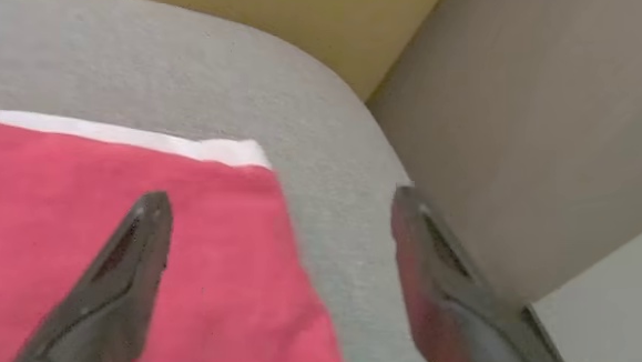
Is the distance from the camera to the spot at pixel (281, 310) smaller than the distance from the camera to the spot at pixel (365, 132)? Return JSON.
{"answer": true}
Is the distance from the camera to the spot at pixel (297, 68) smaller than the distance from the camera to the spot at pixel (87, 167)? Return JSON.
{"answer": false}
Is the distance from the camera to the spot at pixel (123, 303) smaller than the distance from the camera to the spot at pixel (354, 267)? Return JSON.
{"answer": true}
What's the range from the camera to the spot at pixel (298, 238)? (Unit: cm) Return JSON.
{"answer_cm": 23.8}
